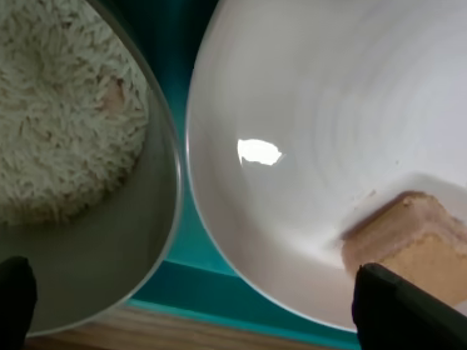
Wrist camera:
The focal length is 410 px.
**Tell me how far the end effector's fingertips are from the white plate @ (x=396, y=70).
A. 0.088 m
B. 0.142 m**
A. 0.088 m

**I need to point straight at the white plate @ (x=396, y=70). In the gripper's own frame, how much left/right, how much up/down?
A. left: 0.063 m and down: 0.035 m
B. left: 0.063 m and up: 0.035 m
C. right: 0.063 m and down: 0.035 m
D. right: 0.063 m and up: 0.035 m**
D. right: 0.063 m and up: 0.035 m

